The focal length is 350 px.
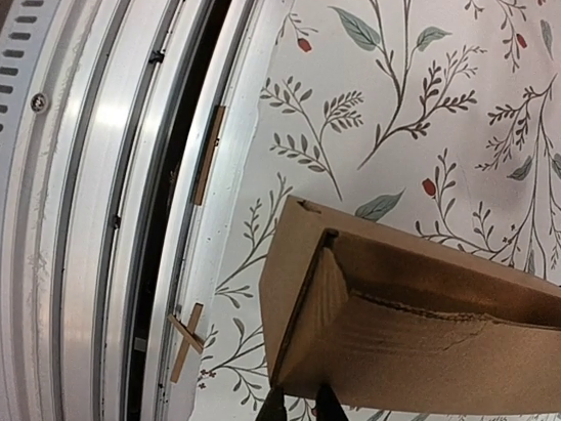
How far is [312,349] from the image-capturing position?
83 millimetres

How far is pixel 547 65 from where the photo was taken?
0.18 meters

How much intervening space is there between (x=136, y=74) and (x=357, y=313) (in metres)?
0.16

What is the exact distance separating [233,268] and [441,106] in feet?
0.49

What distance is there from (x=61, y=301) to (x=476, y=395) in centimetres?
20.9

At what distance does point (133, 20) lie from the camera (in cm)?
16.0

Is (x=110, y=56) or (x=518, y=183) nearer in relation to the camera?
(x=110, y=56)

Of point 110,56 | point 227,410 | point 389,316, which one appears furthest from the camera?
point 227,410

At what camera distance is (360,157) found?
0.18m

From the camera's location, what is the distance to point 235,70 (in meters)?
0.19

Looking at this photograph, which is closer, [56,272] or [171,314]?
[56,272]

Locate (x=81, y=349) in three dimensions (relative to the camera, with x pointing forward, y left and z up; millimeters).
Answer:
(177, 121, -83)

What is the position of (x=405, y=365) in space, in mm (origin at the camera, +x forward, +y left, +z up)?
(84, -34, -42)

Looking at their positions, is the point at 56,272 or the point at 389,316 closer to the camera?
the point at 389,316

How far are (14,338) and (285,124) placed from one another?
21.4cm

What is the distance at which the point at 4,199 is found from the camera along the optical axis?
16.1 cm

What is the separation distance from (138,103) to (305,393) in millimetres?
156

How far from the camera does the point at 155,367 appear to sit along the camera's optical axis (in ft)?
0.66

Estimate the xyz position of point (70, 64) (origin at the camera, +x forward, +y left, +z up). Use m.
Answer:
(0.158, 0.117, 0.081)

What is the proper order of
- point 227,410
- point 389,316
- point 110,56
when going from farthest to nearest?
point 227,410, point 110,56, point 389,316

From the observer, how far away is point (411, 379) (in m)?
0.09

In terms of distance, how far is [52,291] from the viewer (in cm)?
17.1

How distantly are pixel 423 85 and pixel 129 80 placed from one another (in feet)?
0.53
